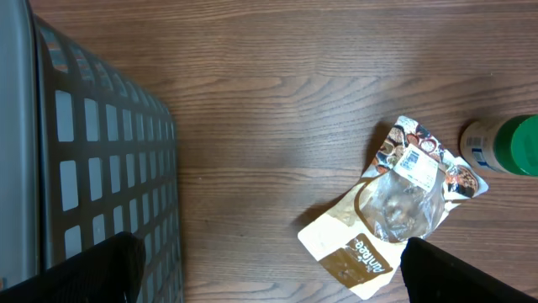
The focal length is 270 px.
**What distance separates the white label at pixel (415, 167) from the camera? [cm] Round it.**
32 centimeters

**What distance separates the bottle at pixel (499, 139) from the camera? [cm] Round it.**
29 centimeters

**Sideways distance, fingertips to the bottle at pixel (499, 139)? [cm] Round it.**
Right by 25 centimeters

